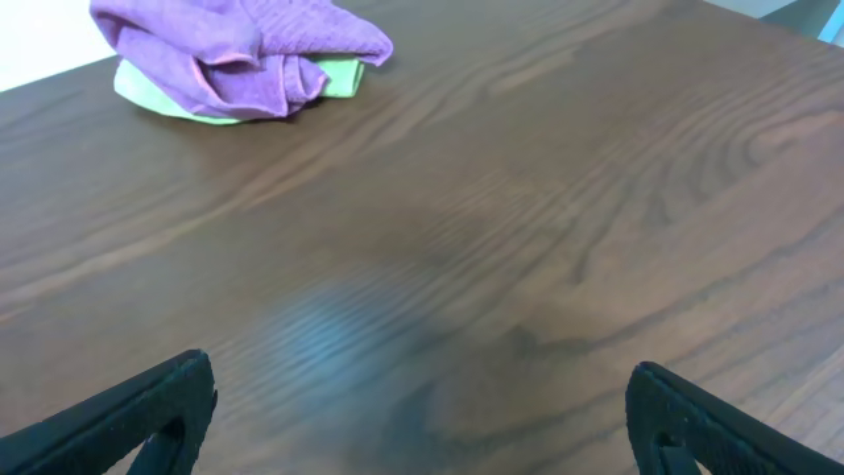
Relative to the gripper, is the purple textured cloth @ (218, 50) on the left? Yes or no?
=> yes
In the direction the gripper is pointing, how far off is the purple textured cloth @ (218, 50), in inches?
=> 10.7
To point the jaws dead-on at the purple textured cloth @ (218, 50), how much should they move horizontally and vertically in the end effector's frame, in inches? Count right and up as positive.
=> -5.9, 2.6
